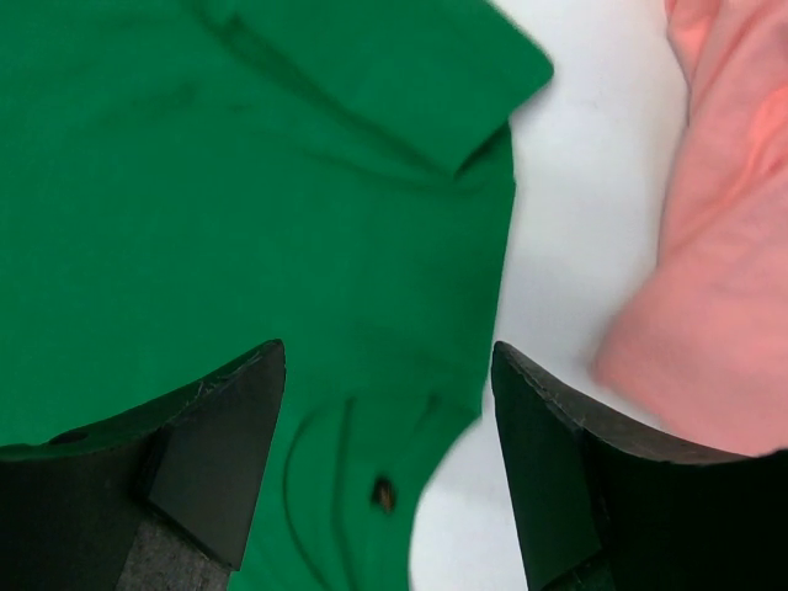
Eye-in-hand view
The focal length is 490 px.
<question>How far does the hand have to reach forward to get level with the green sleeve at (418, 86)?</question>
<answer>Roughly 14.4 centimetres ahead of the tips.</answer>
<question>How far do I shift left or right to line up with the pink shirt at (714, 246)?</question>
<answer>Roughly 16.6 centimetres to the right for the pink shirt at (714, 246).</answer>
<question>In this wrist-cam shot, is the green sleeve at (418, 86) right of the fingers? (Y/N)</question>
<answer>Y</answer>
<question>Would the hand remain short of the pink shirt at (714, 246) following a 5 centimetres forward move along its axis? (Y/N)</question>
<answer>Y</answer>
